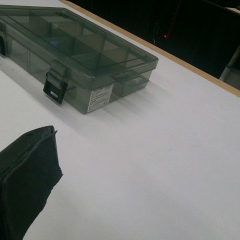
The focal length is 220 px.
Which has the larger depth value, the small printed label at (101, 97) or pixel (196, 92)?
My answer is pixel (196, 92).
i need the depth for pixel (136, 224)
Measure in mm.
Looks like 155 mm.
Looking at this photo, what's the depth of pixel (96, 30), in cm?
34.3 cm from the camera.
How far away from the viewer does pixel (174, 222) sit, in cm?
16.3 cm.
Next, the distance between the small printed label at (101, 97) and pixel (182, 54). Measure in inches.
roughly 67.3 in
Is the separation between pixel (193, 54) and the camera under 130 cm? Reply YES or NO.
NO
